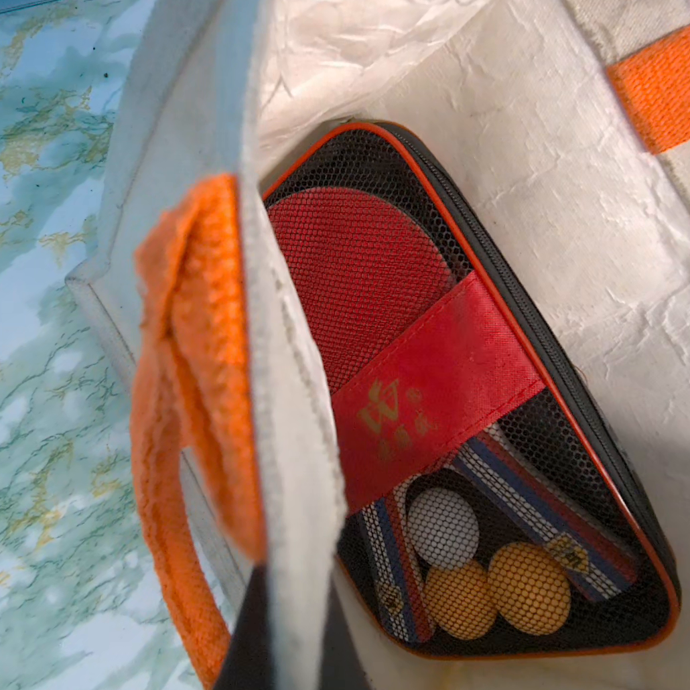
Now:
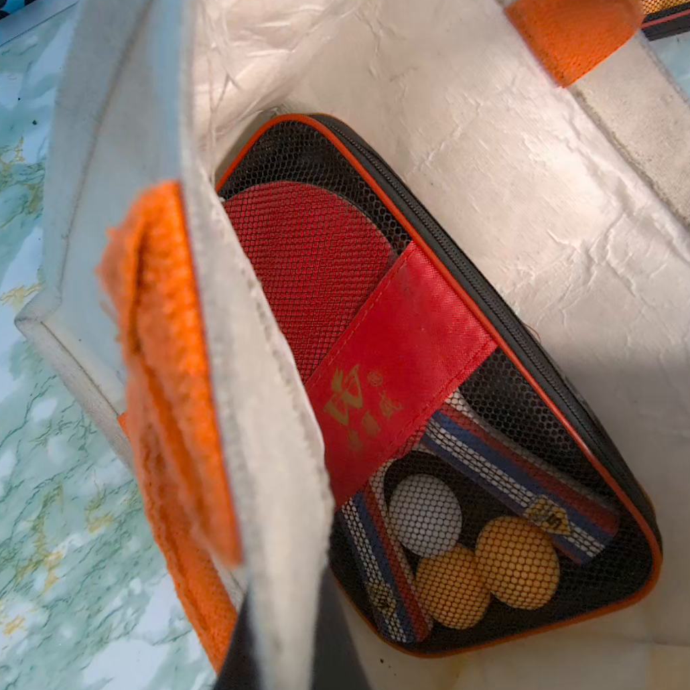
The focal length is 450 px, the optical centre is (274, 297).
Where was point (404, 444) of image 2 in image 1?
[434, 462]
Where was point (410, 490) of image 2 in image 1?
[429, 503]
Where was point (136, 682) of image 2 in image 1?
[116, 660]
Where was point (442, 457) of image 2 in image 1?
[471, 480]
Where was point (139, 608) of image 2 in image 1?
[131, 583]
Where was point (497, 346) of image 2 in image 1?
[545, 387]
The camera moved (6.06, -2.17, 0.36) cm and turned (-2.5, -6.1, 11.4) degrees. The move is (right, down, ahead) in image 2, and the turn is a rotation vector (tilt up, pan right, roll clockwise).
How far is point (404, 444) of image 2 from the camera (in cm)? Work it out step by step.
In image 1: (434, 462)
Lens distortion: small, but non-square pixels can throw off triangulation
Depth ≈ 24.2 cm
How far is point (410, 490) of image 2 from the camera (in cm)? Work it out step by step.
In image 1: (429, 503)
Lens distortion: small, but non-square pixels can throw off triangulation
Depth ≈ 25.7 cm
